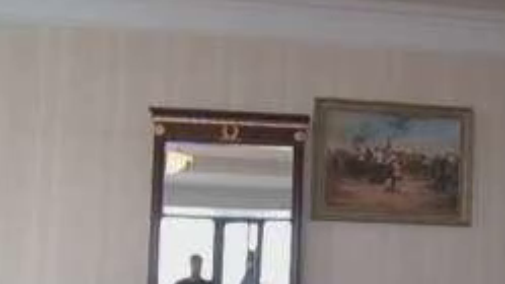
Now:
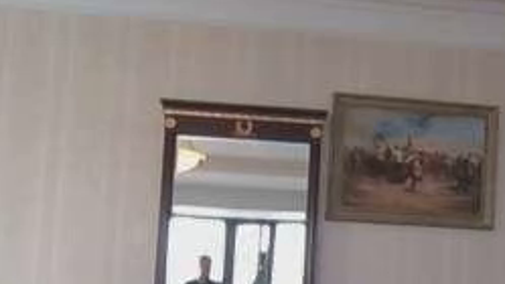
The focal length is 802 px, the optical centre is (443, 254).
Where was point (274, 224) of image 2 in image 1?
[262, 222]
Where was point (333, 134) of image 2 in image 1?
[316, 138]
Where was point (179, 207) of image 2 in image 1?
[169, 208]
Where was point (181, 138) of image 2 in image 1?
[170, 144]
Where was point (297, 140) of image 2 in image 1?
[281, 144]
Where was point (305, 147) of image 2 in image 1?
[288, 149]
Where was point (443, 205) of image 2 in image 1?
[422, 203]
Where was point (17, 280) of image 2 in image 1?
[15, 283]
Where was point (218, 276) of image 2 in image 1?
[208, 275]
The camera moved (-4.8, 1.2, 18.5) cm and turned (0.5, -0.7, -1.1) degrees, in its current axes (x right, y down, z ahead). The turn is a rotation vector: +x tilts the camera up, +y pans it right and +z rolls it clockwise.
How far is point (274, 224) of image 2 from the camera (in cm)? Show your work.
In image 1: (262, 222)
Lens distortion: small
With the camera's turn undone = (262, 222) rotated by (-0.5, 0.7, 1.1) degrees = (273, 226)
Parallax in y = 226 - 224 = 2 px, too small to triangulate
Depth: about 361.6 cm
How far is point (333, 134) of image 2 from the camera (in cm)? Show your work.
In image 1: (316, 138)
Lens distortion: small
With the camera's turn undone = (316, 138) rotated by (-0.5, 0.7, 1.1) degrees = (328, 143)
Parallax in y = 143 - 134 = 9 px, too small to triangulate
Depth: about 373.1 cm
